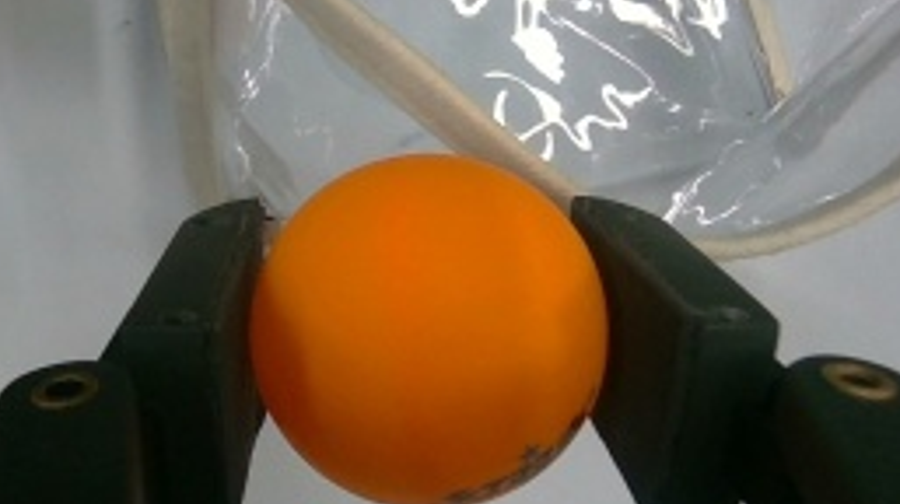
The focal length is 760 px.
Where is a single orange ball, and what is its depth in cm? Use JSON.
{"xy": [428, 330], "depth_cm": 8.4}
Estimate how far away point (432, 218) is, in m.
0.092
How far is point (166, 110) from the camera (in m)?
0.336
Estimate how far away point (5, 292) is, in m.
0.329
